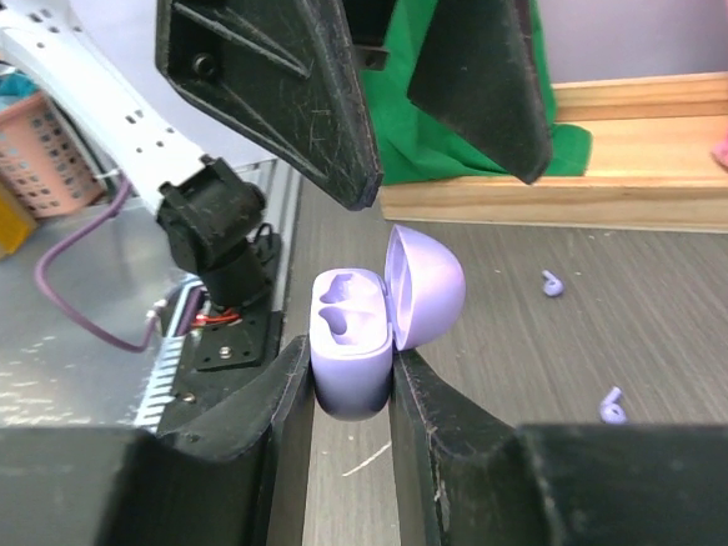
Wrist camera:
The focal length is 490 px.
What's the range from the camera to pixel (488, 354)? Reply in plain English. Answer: From where the picture was taken, pixel (488, 354) is about 41.0 centimetres away.
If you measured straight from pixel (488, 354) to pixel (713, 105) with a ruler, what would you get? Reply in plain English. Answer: The direct distance between pixel (488, 354) and pixel (713, 105) works out to 44.0 centimetres.
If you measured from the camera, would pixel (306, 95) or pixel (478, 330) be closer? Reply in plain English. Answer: Out of pixel (306, 95) and pixel (478, 330), closest to the camera is pixel (306, 95).
